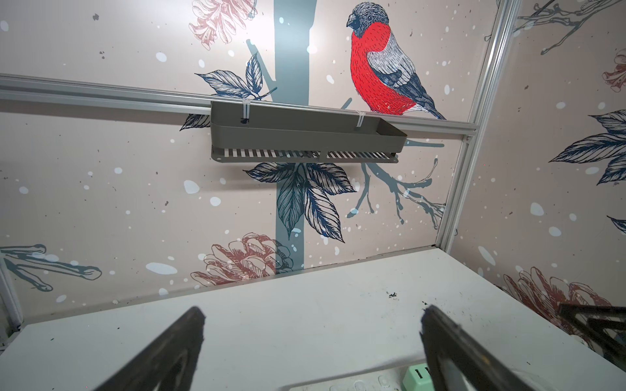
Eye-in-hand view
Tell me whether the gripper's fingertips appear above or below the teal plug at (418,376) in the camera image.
In the camera image, the gripper's fingertips are above the teal plug at (418,376).

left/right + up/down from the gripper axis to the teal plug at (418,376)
You'd move 16.1 cm to the right and 28.9 cm down.

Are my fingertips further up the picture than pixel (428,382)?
Yes.

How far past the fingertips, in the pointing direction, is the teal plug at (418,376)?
About 11.2 cm, forward only.

